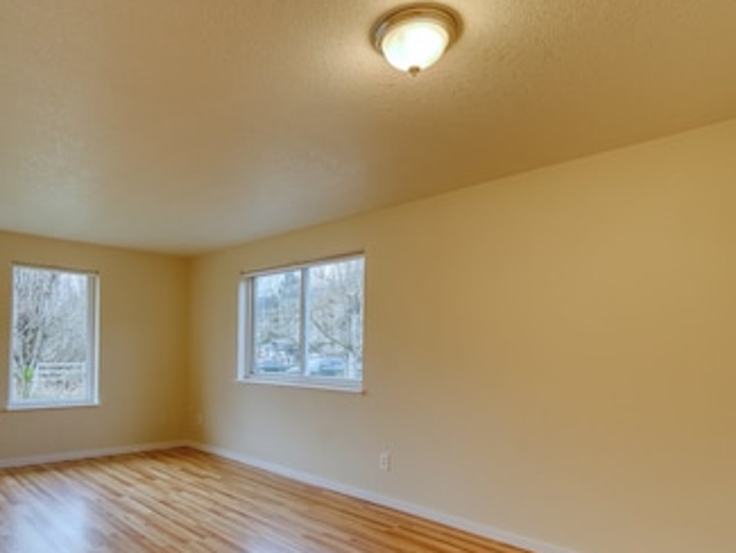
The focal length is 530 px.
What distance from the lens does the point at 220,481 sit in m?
4.46

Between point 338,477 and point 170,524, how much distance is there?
1.52 m

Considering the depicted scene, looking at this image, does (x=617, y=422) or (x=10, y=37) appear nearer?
(x=10, y=37)

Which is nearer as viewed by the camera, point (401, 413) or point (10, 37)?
point (10, 37)

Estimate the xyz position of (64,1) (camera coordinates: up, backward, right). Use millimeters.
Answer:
(894, -1777, -1020)

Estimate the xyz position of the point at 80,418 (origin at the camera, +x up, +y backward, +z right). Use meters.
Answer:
(-1.54, -5.21, -3.13)

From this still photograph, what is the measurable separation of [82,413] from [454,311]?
4.13 metres

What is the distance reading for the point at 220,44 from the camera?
207 cm

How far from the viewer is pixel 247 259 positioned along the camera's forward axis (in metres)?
5.56

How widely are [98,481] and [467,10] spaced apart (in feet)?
14.7

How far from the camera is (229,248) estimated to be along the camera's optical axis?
577 centimetres

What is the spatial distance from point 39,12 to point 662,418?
10.8ft

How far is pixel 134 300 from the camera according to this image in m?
5.79

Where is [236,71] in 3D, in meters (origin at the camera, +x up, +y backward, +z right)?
(0.82, -2.26, -0.56)

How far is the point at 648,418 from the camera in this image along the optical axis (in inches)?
115

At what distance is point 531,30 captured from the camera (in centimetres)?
209

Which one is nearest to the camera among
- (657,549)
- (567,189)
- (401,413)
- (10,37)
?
(10,37)

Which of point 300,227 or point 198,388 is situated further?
point 198,388

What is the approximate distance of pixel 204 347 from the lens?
5.99 meters

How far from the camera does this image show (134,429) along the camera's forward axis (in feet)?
18.5

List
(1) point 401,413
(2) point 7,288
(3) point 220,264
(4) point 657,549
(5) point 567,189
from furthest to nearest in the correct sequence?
1. (3) point 220,264
2. (2) point 7,288
3. (1) point 401,413
4. (5) point 567,189
5. (4) point 657,549

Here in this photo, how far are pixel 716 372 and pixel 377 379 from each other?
2.20 meters

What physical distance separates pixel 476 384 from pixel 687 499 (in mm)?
1294
